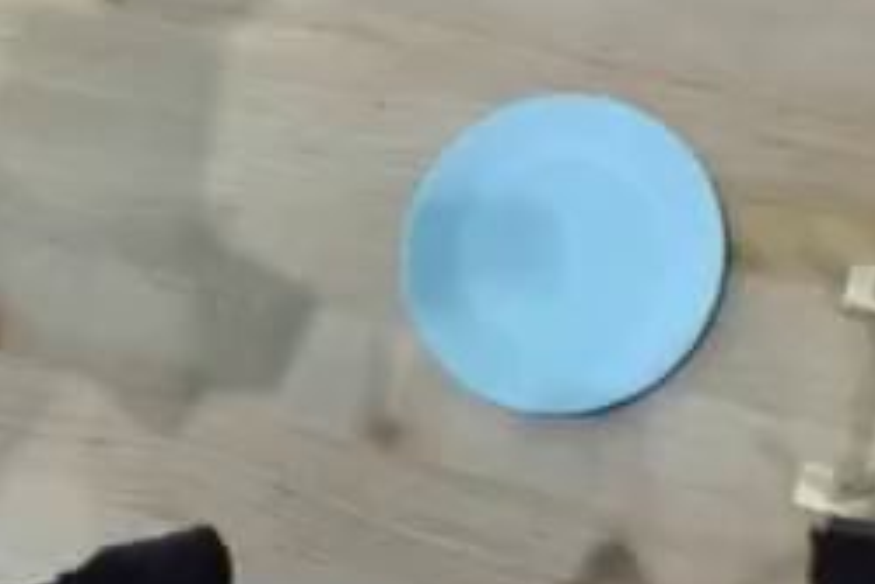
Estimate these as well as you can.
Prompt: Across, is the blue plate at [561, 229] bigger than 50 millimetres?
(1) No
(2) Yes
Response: 2

